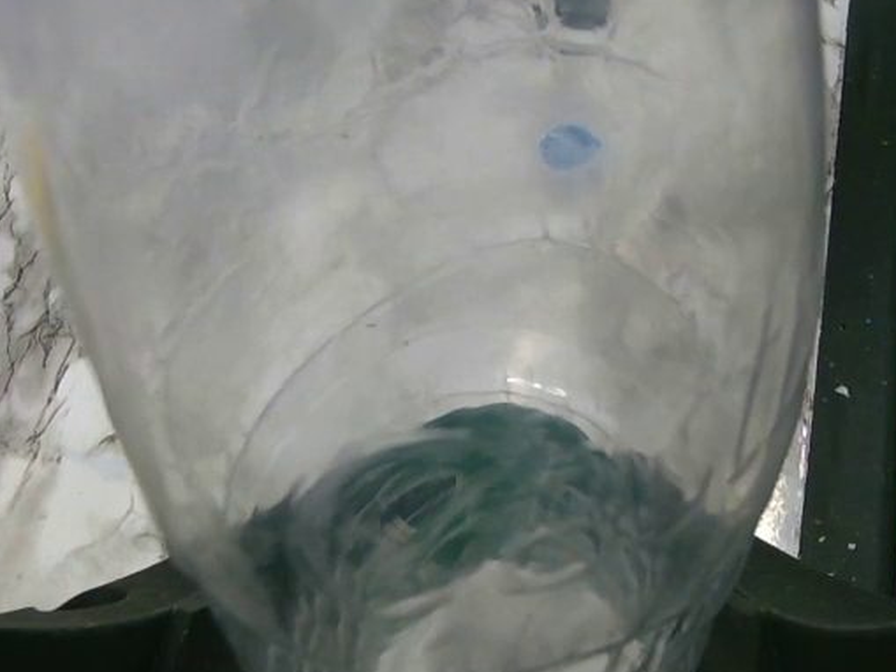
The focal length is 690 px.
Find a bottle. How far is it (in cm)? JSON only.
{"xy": [437, 241], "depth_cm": 26.4}
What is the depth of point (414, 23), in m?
0.307
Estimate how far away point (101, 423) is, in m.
0.253
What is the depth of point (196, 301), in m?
0.255
